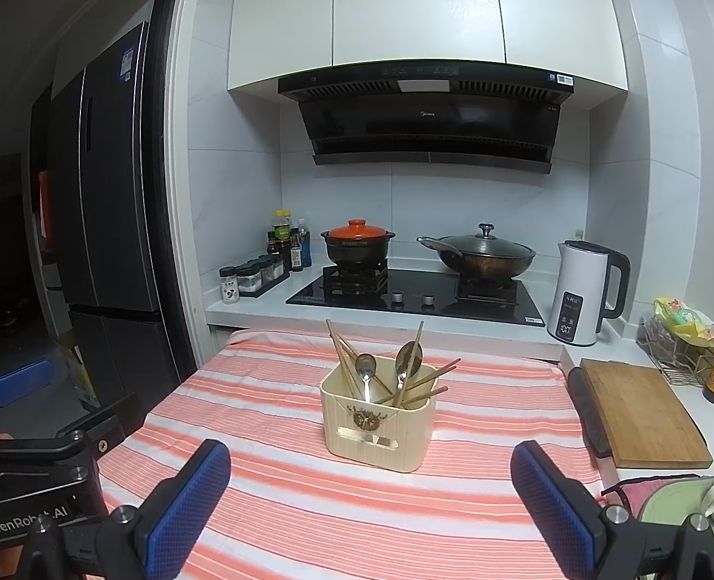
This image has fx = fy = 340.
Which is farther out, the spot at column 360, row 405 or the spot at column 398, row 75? spot at column 398, row 75
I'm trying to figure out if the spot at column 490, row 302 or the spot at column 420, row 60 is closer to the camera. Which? spot at column 420, row 60
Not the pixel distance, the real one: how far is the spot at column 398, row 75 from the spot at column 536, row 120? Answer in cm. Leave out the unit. 47.0
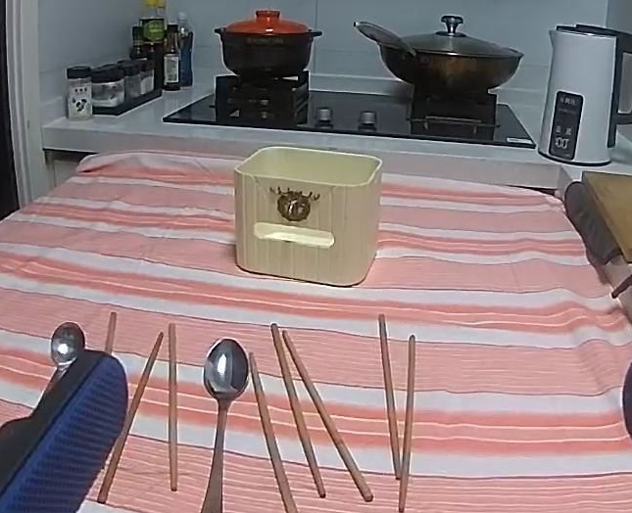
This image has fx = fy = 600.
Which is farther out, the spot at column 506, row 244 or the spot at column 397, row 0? spot at column 397, row 0
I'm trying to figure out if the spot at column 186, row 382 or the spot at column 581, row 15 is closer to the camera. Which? spot at column 186, row 382
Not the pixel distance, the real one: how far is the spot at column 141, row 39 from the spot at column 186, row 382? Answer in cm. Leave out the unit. 118.4
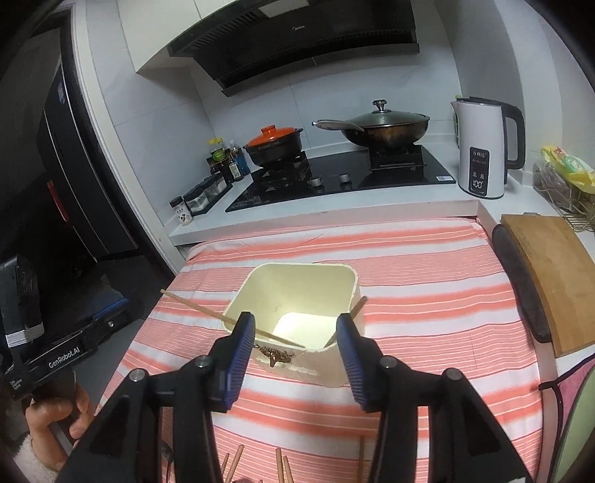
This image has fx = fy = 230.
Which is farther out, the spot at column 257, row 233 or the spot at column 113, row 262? spot at column 113, row 262
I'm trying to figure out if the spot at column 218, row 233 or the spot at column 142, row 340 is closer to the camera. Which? spot at column 142, row 340
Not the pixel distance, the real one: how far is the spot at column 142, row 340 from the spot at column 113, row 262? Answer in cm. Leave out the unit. 91.4
